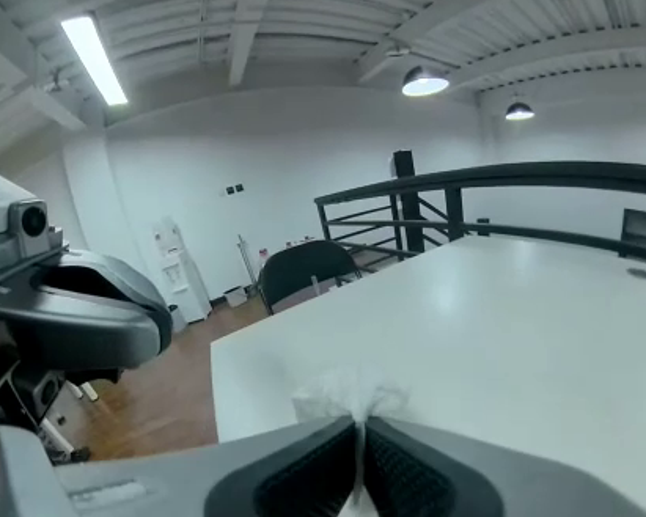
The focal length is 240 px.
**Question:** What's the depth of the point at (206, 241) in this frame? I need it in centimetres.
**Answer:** 285

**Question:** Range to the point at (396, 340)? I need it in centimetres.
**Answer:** 31

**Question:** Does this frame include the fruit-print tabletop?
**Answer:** No.

